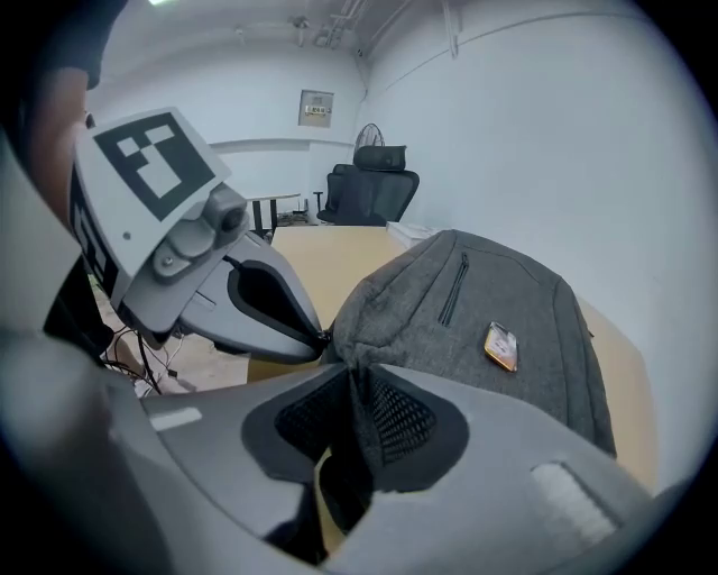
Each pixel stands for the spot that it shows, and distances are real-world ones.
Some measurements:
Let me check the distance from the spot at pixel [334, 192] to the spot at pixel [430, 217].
That's roughly 156.7 cm.

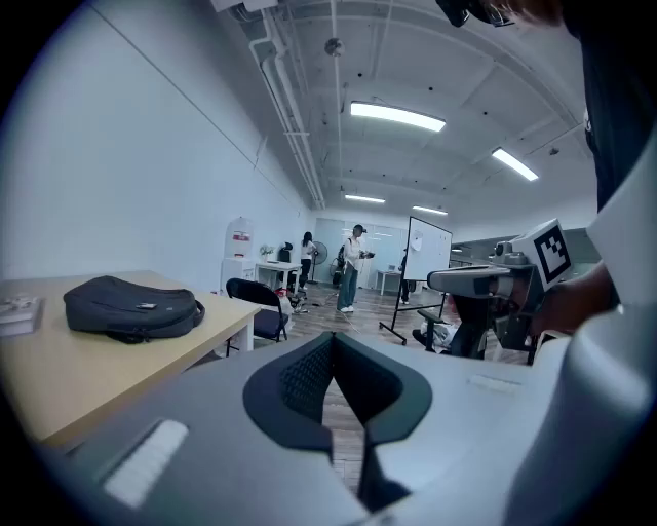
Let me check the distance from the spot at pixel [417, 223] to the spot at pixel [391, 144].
That's roughly 206.6 cm.

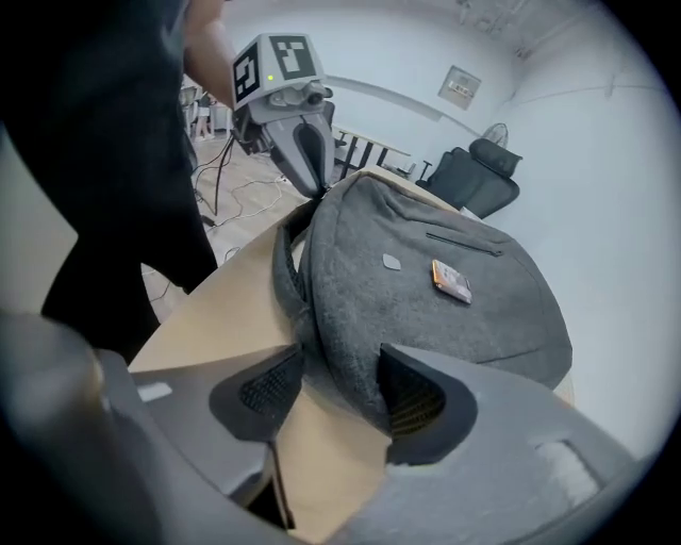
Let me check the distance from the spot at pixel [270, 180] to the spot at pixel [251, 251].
That's roughly 182.8 cm.

